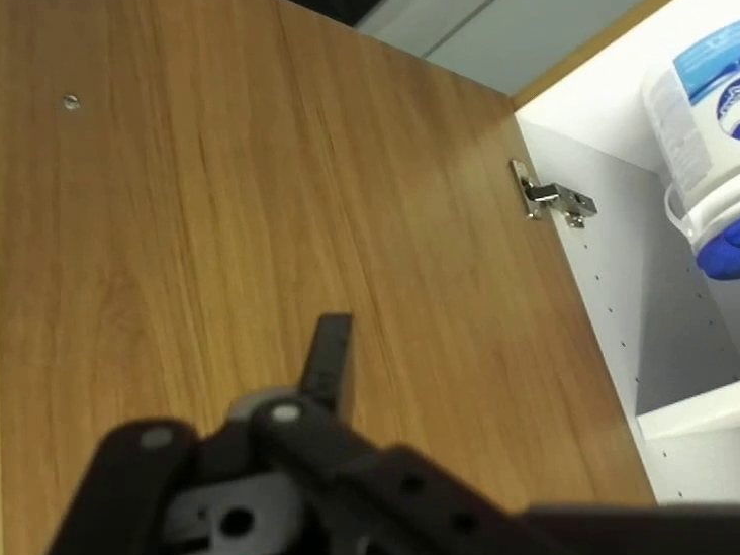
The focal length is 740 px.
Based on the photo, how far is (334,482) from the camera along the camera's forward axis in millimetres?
95

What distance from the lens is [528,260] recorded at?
1.917 feet

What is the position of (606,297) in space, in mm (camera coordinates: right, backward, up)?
(208, -644, -18)

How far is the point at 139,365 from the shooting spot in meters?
0.320

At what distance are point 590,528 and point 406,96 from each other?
49.8 cm

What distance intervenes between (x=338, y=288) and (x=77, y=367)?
0.159 m

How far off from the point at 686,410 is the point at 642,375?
0.056 meters

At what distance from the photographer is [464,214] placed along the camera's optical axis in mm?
550

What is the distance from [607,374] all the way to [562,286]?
7.9 centimetres

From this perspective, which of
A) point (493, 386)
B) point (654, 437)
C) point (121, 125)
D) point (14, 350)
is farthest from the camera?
point (654, 437)

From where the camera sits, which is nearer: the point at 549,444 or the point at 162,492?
the point at 162,492

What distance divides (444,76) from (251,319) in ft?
1.081

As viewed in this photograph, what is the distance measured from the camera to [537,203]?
631 millimetres

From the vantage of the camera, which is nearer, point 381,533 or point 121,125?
point 381,533

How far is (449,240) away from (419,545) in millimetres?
445

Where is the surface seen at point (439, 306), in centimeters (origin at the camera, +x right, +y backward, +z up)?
(4.5, -48.3, -1.9)

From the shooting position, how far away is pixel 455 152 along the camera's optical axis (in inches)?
22.76

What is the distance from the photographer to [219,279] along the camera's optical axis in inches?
14.50

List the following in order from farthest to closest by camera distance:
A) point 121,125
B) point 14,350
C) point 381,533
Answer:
point 121,125 → point 14,350 → point 381,533

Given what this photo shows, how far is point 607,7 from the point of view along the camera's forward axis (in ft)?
3.360

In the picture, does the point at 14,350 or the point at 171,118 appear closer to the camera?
the point at 14,350

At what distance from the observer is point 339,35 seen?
0.532m

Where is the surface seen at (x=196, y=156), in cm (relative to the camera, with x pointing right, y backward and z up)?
(-9.1, -39.1, 6.4)
